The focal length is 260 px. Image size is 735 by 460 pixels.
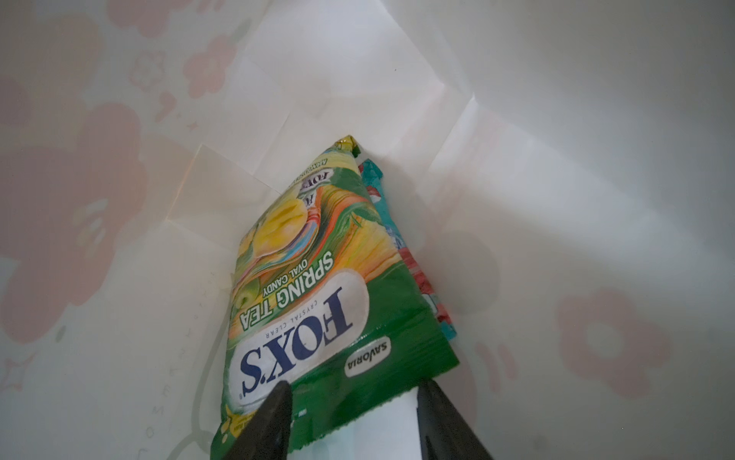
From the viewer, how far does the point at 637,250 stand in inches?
4.62

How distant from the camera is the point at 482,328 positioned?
153 mm

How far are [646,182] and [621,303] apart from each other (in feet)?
0.17

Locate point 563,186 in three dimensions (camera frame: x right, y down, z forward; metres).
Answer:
(0.110, -0.030, 0.135)

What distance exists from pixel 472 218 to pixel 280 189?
0.15 m

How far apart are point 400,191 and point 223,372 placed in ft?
0.54

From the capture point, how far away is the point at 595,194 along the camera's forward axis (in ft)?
0.42

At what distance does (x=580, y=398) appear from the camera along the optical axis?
12.4 cm

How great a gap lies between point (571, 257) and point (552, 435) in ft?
0.28

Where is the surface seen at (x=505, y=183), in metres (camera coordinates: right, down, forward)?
(0.090, -0.035, 0.152)

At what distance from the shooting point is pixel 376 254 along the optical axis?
12.4cm

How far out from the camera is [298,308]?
0.14 m

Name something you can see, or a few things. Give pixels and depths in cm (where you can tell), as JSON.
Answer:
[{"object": "green-yellow snack packet", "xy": [314, 278], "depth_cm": 14.5}, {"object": "bag", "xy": [119, 200]}]

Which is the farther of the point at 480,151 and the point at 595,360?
the point at 480,151

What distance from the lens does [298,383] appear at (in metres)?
0.12

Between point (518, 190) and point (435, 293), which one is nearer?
point (518, 190)

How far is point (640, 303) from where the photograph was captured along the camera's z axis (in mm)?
116
